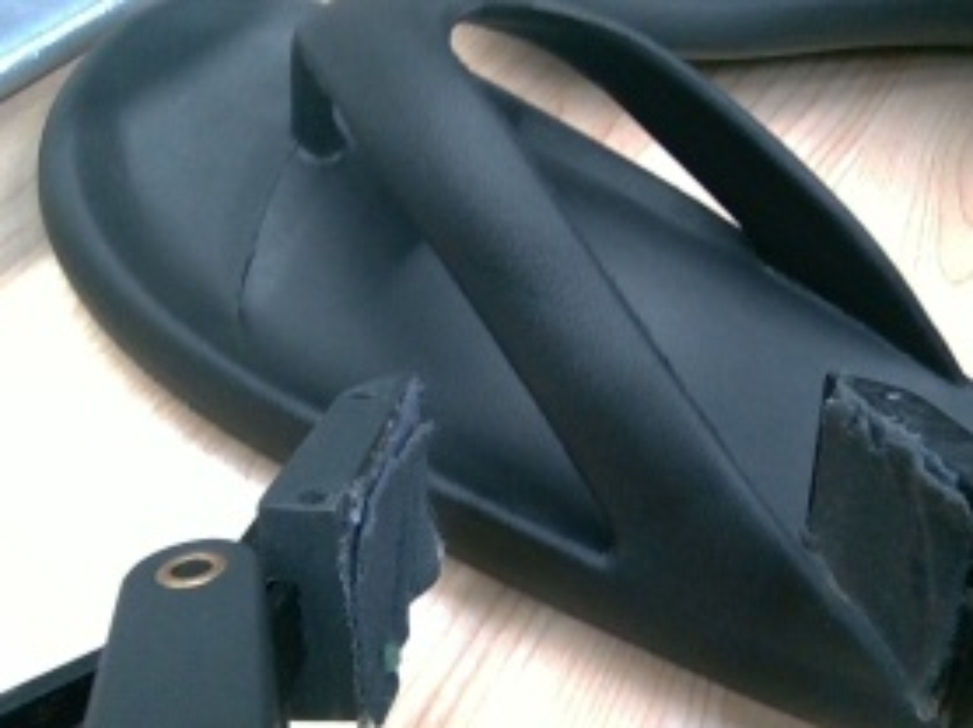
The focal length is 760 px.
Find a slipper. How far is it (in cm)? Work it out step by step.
Position in the image: (330, 222)
Endpoints: (476, 565), (726, 99)
Size in the image = sqrt((726 - 476)^2 + (565 - 99)^2) = 529 px
Physical size: about 11.3 cm
Distance = focal length * physical size / size in the image = 760 * 11.3 / 529 = 16.2 cm
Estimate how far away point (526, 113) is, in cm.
19.1
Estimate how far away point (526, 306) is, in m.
0.13
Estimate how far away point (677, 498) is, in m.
0.13
